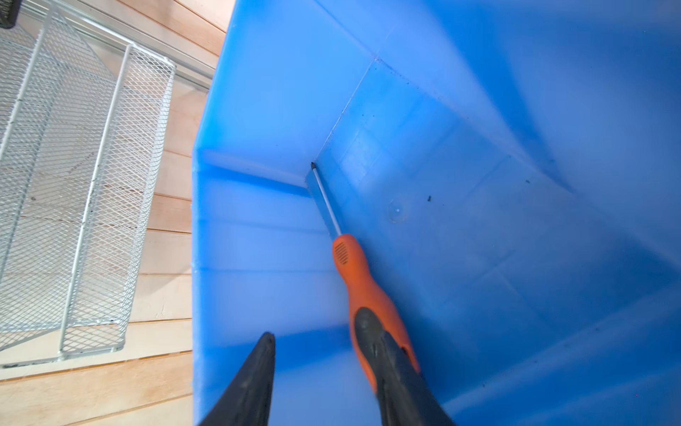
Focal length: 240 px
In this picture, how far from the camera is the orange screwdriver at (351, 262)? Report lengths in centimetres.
Somewhere near 16.2 centimetres.
